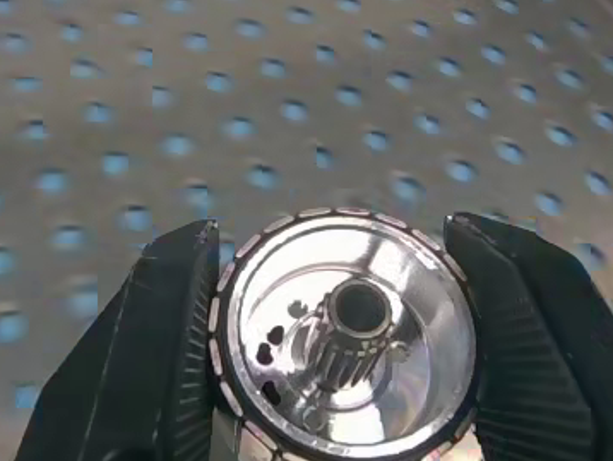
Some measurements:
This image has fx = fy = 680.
point (379, 47) vs point (437, 444) depth delta - 118 mm.
estimated 3D distance, point (437, 444) to point (379, 47) - 143 mm.
estimated depth of point (185, 285) - 79 mm.
straight-line distance point (185, 285) to point (139, 350) - 12 mm.
point (459, 273) distance to camera - 90 mm.
measured depth of point (120, 60) - 185 mm.
